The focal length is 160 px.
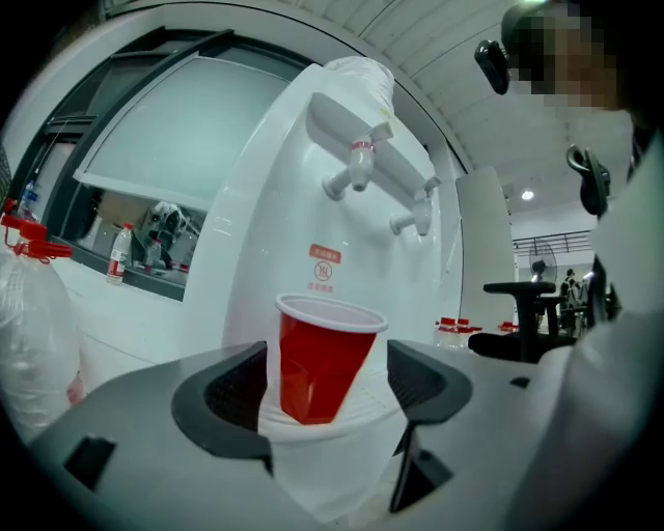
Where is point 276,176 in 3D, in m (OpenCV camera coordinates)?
(-0.047, -0.076, 0.119)

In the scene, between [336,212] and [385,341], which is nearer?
[336,212]

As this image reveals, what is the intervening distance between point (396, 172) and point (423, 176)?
0.164 feet

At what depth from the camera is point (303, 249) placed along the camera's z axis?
14.0 cm

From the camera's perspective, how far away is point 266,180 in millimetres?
96

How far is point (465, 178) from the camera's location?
1.156 meters

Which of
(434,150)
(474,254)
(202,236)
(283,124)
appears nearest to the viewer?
(202,236)

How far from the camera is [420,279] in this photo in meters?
0.229

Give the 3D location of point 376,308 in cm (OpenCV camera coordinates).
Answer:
(5.4, 5.3, 18.3)

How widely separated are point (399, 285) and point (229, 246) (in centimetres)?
20.6

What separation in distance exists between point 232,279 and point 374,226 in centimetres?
16.7

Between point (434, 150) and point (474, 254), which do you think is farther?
point (434, 150)

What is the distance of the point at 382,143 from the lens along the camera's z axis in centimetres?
17.1

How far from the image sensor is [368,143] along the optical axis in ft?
0.396

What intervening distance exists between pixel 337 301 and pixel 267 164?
0.132m

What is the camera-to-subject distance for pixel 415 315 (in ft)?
0.723

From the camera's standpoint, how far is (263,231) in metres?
0.116
